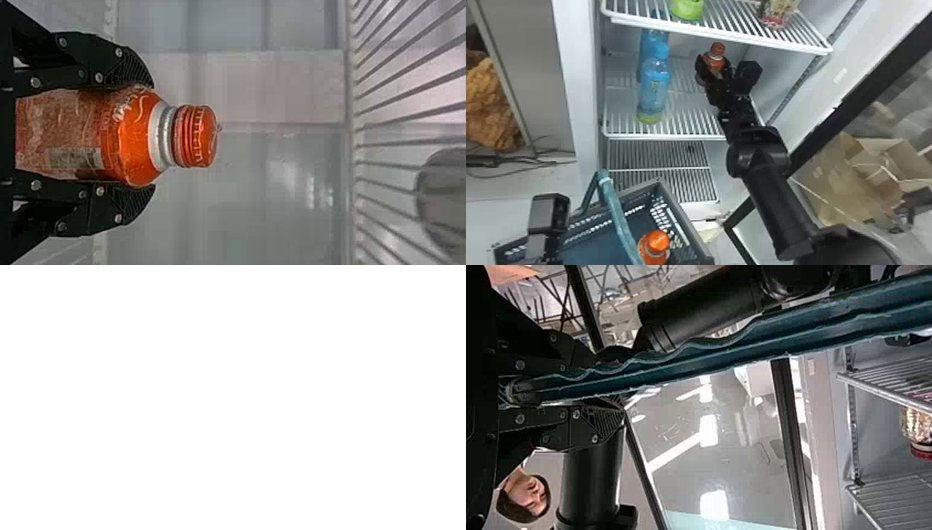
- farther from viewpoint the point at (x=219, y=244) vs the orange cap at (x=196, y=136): The point at (x=219, y=244)
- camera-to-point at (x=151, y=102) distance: 15.2 cm
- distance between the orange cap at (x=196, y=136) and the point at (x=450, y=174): 14.0 cm
